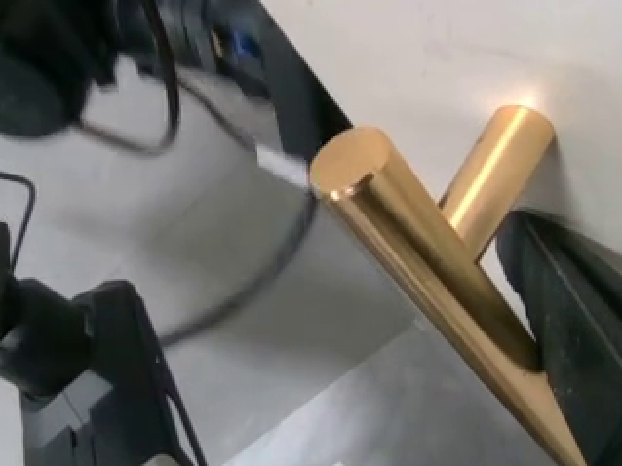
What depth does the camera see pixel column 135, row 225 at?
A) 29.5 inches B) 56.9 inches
A) 29.5 inches
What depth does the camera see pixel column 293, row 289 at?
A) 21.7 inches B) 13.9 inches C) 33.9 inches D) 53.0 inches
C) 33.9 inches
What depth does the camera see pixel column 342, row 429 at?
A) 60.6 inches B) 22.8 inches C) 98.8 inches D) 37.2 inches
D) 37.2 inches
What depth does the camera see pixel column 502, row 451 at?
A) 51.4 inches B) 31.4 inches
B) 31.4 inches
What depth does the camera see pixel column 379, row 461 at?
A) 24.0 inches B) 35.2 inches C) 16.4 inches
B) 35.2 inches
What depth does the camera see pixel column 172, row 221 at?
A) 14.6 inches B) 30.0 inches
B) 30.0 inches
